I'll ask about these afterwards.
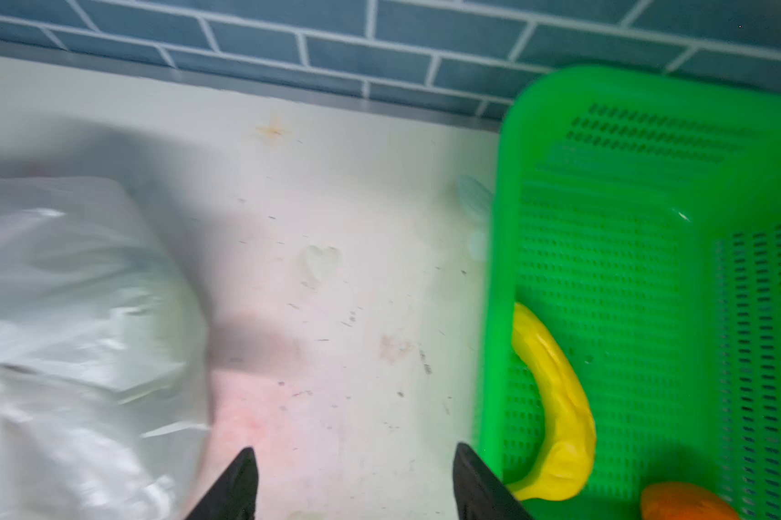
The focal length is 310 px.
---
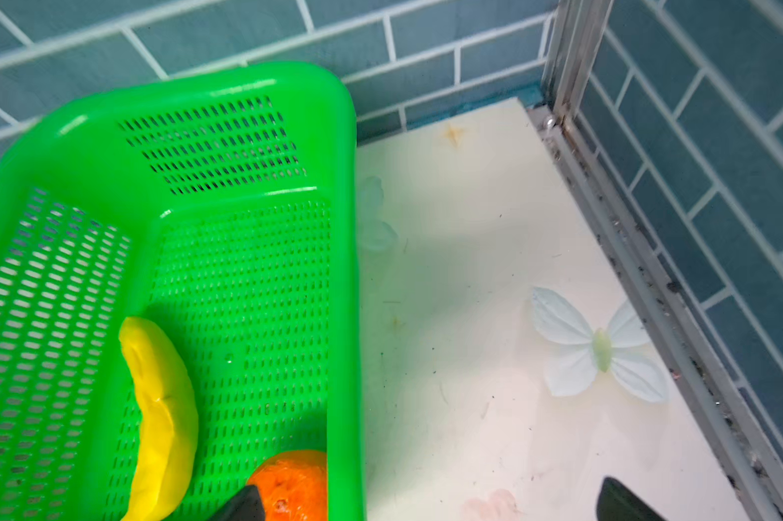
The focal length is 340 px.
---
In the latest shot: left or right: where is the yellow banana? Left.
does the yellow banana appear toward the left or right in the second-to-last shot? Right.
